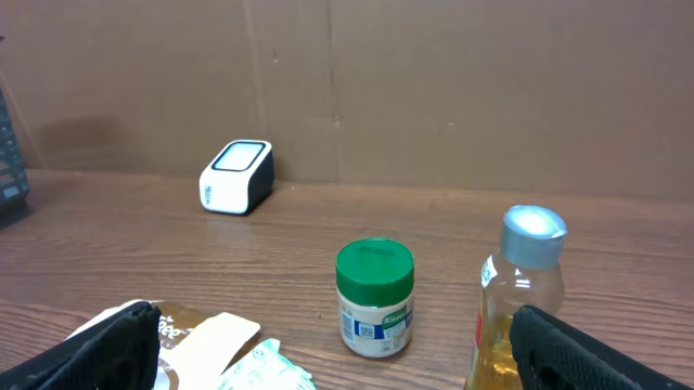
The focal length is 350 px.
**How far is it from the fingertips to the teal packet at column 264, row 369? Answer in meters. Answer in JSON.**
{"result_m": 0.211}

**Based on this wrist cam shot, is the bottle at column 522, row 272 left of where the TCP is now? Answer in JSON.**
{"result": false}

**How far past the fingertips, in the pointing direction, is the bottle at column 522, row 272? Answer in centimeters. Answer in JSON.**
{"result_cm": 8.3}

